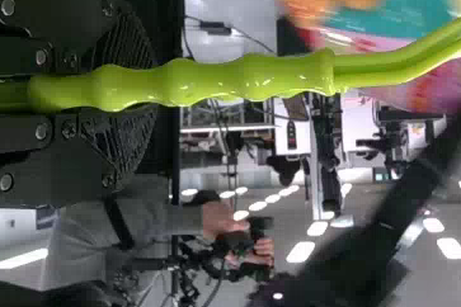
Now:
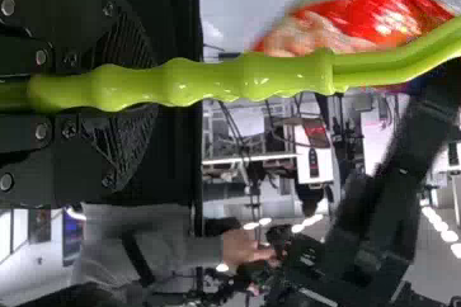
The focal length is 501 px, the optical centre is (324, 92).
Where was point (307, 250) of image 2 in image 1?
moved
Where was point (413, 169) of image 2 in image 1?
moved
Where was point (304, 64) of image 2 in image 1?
moved
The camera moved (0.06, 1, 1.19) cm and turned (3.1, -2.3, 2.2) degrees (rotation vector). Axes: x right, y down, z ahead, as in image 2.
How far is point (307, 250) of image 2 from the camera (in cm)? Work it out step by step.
In image 1: it moved, so can't triangulate
Depth: about 31.1 cm
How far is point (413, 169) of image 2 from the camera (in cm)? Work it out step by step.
In image 1: it moved, so can't triangulate
Depth: about 29.4 cm
